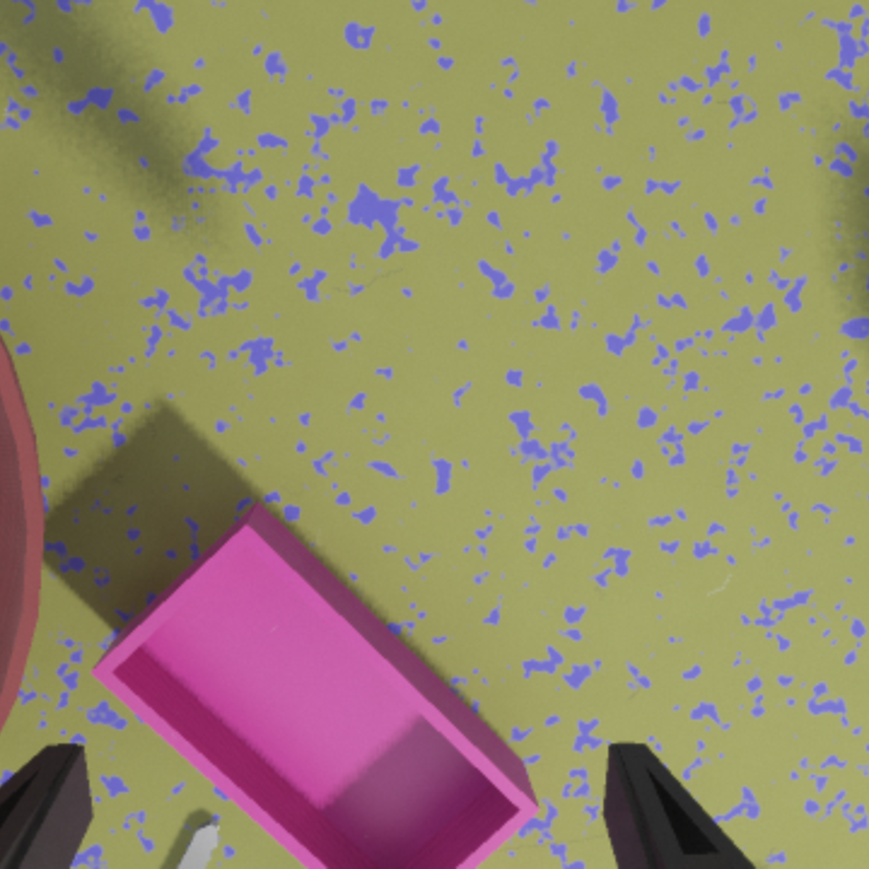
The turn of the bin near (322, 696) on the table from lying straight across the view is 47 degrees.
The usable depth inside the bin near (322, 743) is 0.020 m.
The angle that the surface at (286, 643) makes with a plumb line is 90 degrees.
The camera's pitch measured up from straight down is 10 degrees.
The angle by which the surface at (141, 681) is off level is 89 degrees.
